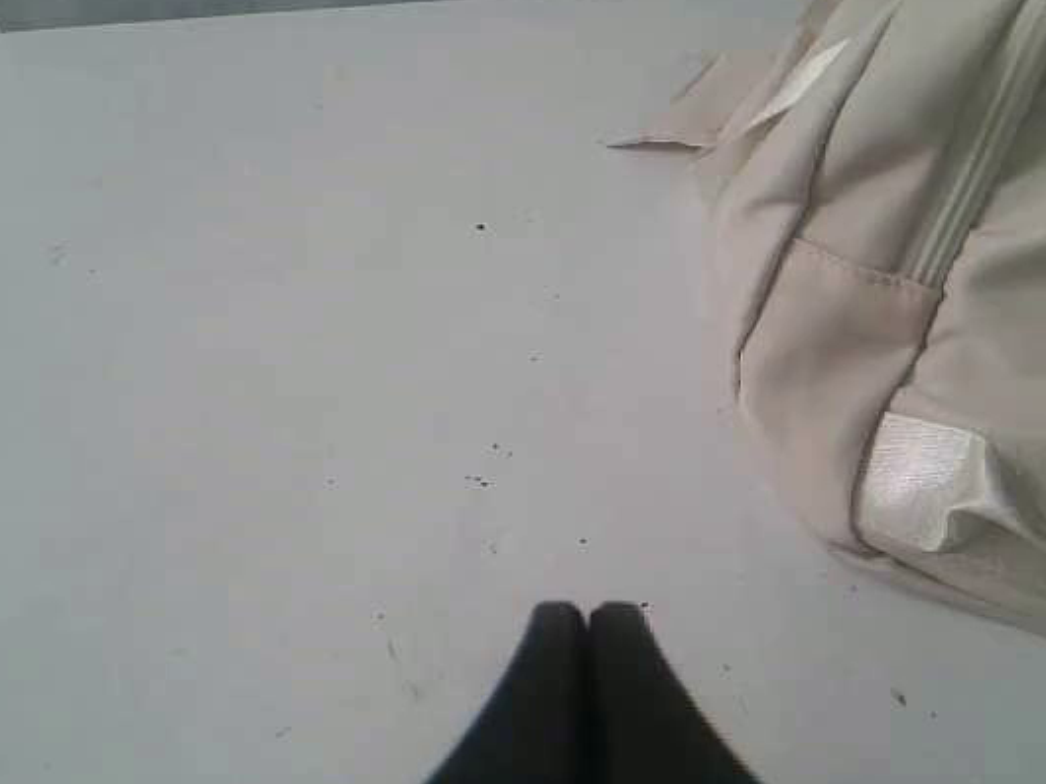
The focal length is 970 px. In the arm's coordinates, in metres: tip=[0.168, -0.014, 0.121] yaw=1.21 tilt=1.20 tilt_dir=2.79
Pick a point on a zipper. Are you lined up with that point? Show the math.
Zipper: at (958, 201)
Spot straight below the gripper: below the image
Gap right in the image ≈ 0.094 m
Gap up in the image ≈ 0.149 m
Image right, in the arm's axes = (cos(yaw), sin(yaw)) = (cos(1.21), sin(1.21)) = (0.353, 0.936)
Image up, in the arm's axes = (-sin(yaw), cos(yaw)) = (-0.936, 0.353)
Move = gap right · image right + gap up · image up = 0.094 · (0.353, 0.936) + 0.149 · (-0.936, 0.353) = (-0.106, 0.141) m
Target = tip + move = (0.168, -0.014) + (-0.106, 0.141) = (0.062, 0.127) m
Distance to move = √((-0.106)² + 0.141²) = 0.176 m
Lined up (within 0.02 m)? 0.176 ≥ 0.02, so no
